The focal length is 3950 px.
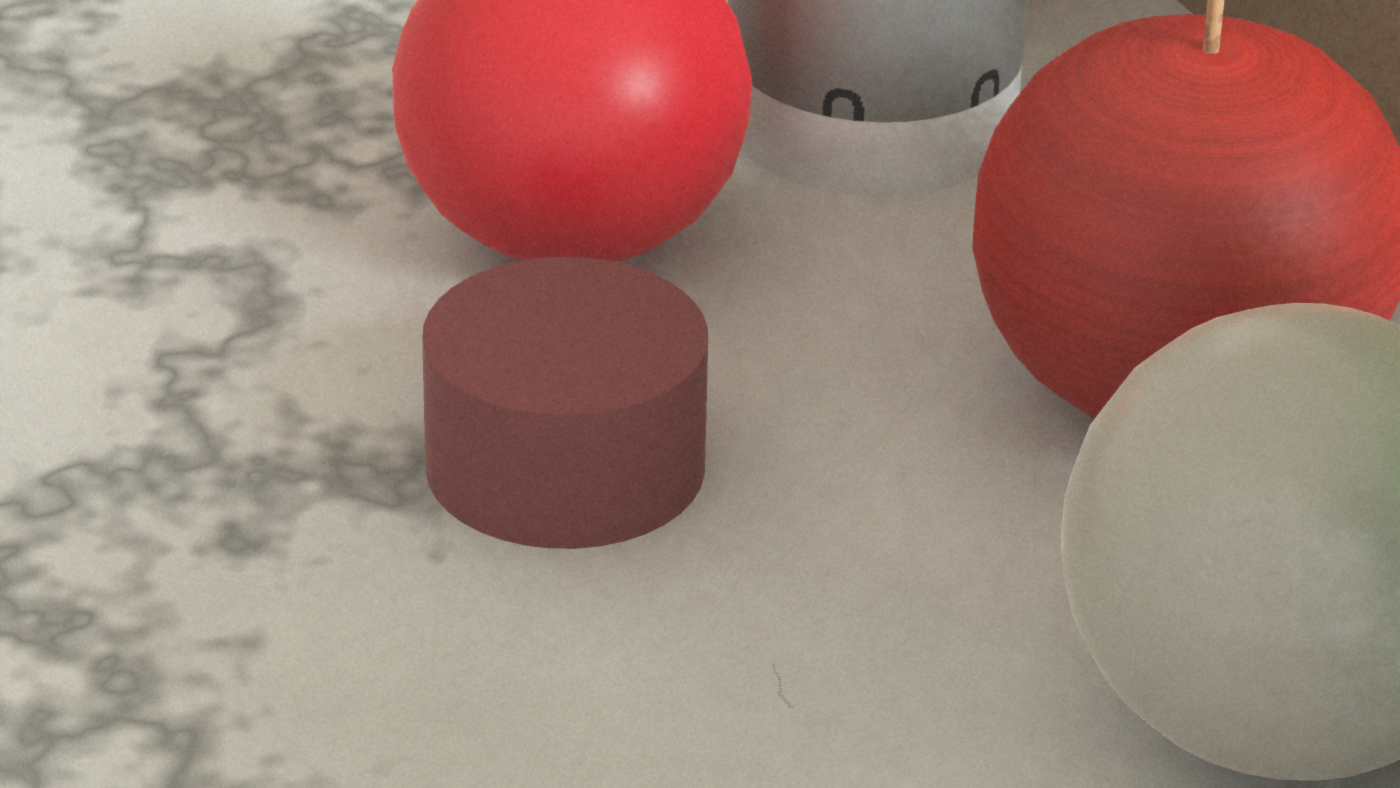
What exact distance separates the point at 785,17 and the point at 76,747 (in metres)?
0.193

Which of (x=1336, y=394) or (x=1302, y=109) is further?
(x=1302, y=109)

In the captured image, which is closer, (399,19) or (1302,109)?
(1302,109)

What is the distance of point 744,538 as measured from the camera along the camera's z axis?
1.994ft

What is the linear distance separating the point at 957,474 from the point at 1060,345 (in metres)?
0.030

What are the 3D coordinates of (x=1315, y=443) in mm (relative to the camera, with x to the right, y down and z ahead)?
(82, 7, 523)

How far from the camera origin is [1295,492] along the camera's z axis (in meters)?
0.521

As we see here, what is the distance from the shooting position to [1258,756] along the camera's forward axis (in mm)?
539

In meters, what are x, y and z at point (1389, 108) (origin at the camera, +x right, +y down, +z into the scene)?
(0.121, -0.050, 0.694)

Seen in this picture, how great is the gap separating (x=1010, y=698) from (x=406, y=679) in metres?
0.088

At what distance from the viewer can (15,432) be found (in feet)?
2.058

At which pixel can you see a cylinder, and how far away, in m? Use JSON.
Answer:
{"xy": [565, 401], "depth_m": 0.593}

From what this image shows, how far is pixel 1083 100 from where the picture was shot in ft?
1.982

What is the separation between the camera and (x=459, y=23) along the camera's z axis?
642 mm

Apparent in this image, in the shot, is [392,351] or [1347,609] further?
[392,351]

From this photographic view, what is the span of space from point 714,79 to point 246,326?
0.088 meters

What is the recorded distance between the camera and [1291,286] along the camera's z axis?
1.949 ft

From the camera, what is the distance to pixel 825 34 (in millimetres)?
676
